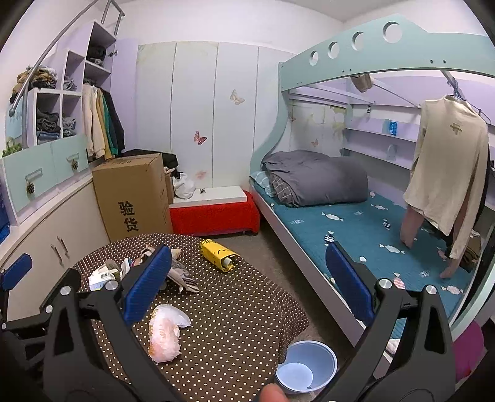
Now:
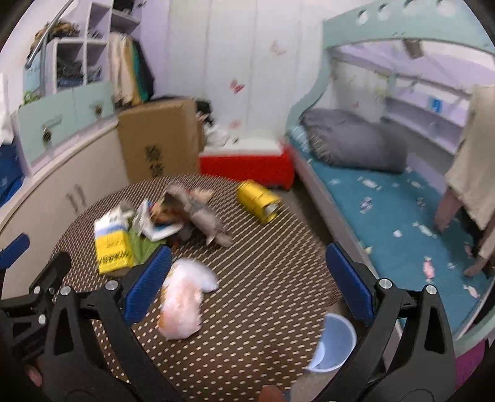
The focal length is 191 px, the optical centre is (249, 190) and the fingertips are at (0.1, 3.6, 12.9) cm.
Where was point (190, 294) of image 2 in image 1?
[170, 329]
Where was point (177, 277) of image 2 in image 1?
[159, 318]
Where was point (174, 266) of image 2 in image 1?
[156, 309]
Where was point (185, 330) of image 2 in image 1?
[169, 354]
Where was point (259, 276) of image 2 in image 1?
[223, 314]
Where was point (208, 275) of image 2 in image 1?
[182, 315]
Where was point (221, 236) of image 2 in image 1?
[190, 285]
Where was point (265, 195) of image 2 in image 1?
[223, 249]
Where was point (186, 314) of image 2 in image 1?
[168, 343]
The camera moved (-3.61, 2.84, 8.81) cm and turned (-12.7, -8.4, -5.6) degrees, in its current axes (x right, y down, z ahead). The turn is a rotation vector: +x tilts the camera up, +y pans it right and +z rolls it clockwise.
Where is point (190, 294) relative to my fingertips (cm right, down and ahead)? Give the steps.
In image 1: (170, 329)
Lens distortion: too large to triangulate
Estimated depth ≈ 20.7 cm
Right of the camera ≈ -7.3 cm
Down from the camera ≈ 13.1 cm
Offset = (right, down, depth) - fingertips = (-7.3, 13.1, 20.7) - (0.1, 3.6, 12.9) = (-7.4, 9.5, 7.8) cm
Between the fingers? no
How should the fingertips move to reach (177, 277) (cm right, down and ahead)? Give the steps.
In image 1: (159, 318)
Lens distortion: too large to triangulate
Estimated depth ≈ 21.8 cm
Right of the camera ≈ -9.3 cm
Down from the camera ≈ 11.4 cm
Offset = (right, down, depth) - fingertips = (-9.3, 11.4, 21.8) - (0.1, 3.6, 12.9) = (-9.4, 7.8, 8.9) cm
Between the fingers? no
